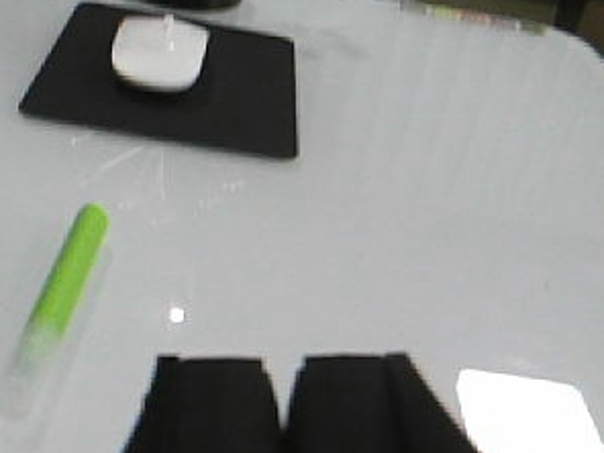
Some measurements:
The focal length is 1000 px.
Depth to the surface at 45,139, please. -> about 55.1 centimeters
Depth to the surface at 123,160, please. -> about 54.8 centimeters
Depth to the surface at 188,221, please. -> about 50.8 centimeters
Depth to the surface at 156,311, please. -> about 43.9 centimeters
Depth to the surface at 462,441, please. -> about 10.0 centimeters
Depth to the surface at 213,56, please. -> about 70.0 centimeters
